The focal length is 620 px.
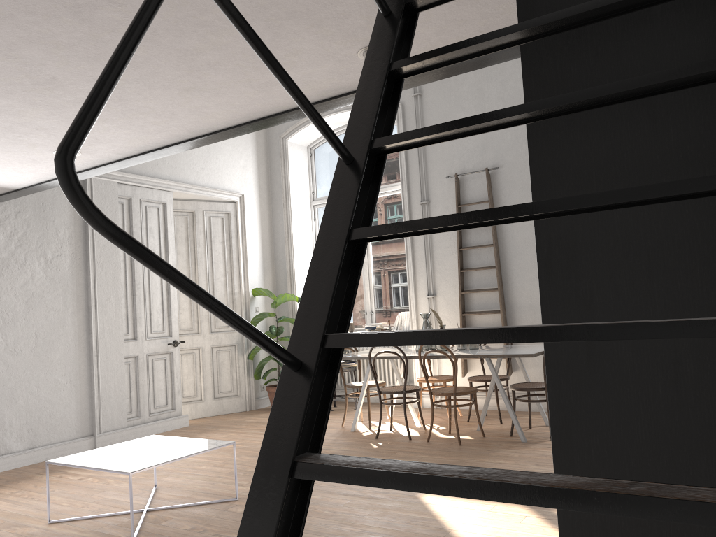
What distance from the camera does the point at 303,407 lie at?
1127 mm

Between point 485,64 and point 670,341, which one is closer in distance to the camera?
point 670,341

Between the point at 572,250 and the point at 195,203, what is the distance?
7.04 m

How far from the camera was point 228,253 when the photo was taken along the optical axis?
27.3 feet

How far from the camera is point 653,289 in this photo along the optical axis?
1.54m

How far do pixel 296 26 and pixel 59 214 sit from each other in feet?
14.9

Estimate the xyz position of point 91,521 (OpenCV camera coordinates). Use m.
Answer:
(-1.70, 1.58, 3.96)

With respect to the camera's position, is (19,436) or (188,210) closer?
(19,436)

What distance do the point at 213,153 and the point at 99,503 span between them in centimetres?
496

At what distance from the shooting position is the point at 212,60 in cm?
295

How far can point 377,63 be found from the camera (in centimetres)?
154

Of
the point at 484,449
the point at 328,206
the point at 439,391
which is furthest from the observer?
the point at 439,391

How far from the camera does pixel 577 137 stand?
1.65 meters

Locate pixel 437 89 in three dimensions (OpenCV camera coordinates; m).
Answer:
(0.97, -2.26, 7.61)

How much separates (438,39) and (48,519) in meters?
3.71

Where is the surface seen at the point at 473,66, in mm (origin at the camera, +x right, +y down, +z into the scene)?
(591, -1068, 3186)

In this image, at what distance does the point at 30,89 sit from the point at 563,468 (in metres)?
3.06

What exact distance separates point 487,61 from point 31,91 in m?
2.34

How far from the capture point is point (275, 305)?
8.33 meters

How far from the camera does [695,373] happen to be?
1488 millimetres

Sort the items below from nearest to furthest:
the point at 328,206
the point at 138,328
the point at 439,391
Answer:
1. the point at 328,206
2. the point at 439,391
3. the point at 138,328

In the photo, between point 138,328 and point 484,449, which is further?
point 138,328

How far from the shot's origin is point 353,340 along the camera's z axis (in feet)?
3.79
